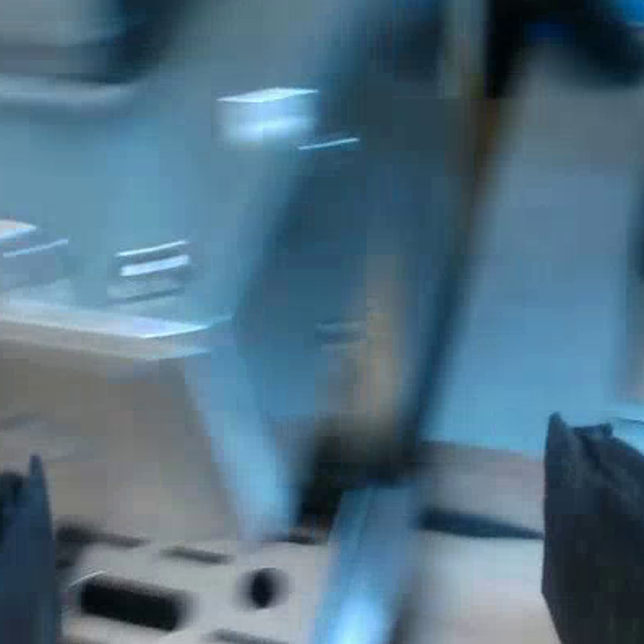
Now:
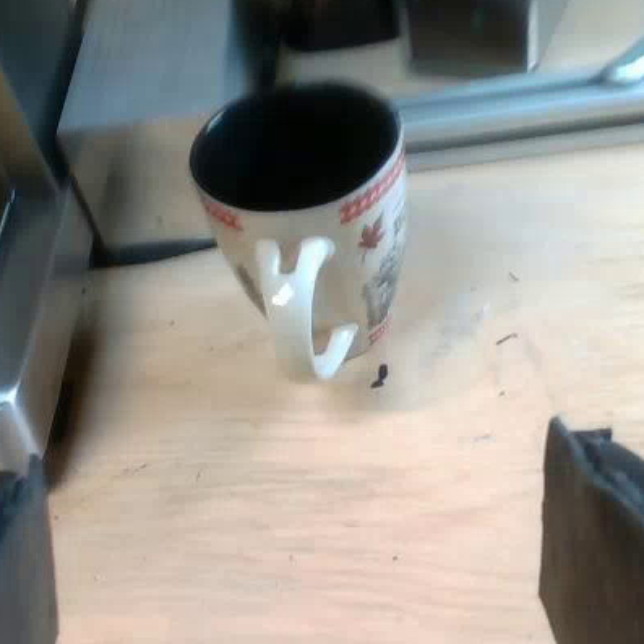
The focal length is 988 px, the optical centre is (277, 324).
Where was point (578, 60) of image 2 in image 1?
out of view
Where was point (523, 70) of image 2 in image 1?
out of view
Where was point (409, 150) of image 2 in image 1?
out of view
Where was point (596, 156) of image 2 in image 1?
out of view
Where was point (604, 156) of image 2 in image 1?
out of view
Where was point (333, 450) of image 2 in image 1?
out of view
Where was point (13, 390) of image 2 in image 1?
out of view
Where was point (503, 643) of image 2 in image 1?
out of view
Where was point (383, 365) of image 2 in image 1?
out of view
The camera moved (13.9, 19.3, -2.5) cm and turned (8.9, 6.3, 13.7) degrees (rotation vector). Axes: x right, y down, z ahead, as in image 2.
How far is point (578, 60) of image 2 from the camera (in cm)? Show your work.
Same point in image 1: out of view, so can't triangulate
Depth ≈ 53.5 cm
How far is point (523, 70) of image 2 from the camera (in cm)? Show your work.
Same point in image 1: out of view, so can't triangulate
Depth ≈ 53.1 cm
